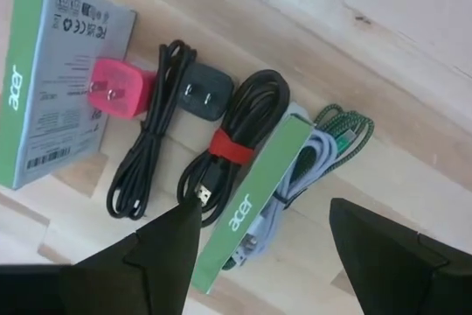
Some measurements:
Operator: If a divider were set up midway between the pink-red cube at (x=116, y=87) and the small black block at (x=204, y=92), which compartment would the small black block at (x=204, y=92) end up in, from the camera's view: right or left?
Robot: Right
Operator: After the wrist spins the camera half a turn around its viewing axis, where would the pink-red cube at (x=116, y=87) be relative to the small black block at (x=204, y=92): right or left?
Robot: Right
